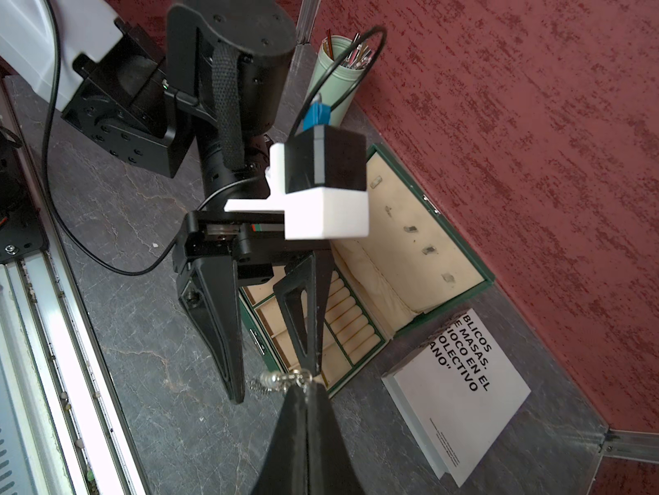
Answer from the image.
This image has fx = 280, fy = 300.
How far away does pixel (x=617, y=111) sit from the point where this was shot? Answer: Roughly 455 millimeters.
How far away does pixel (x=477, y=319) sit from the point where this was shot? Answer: Roughly 553 millimeters.
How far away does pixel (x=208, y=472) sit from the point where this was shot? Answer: Roughly 345 millimeters.
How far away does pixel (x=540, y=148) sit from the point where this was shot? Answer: Roughly 540 millimeters.
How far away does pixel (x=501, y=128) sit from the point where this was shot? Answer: Roughly 572 millimeters.
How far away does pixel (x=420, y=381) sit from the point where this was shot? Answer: Roughly 460 millimeters.
